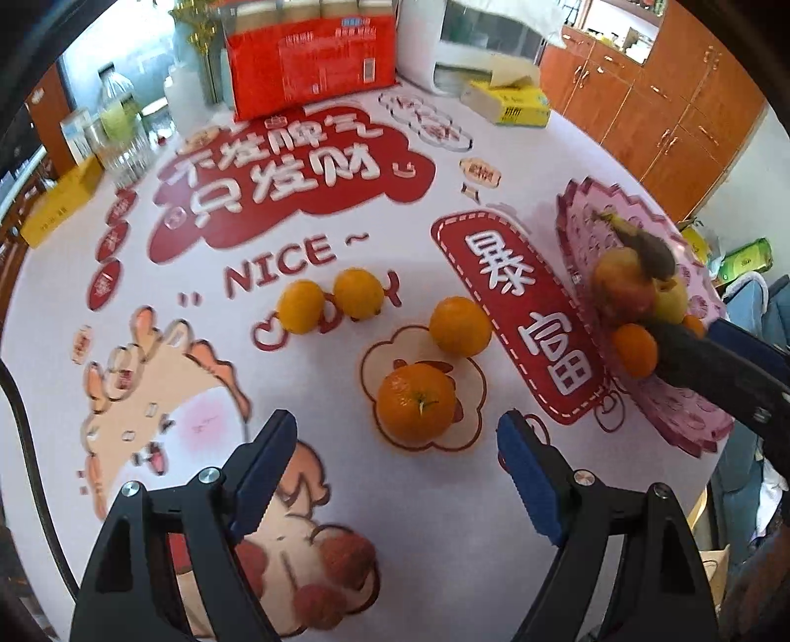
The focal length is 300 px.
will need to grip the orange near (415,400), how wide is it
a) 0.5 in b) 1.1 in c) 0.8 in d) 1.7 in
d
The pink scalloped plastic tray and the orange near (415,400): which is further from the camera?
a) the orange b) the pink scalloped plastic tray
b
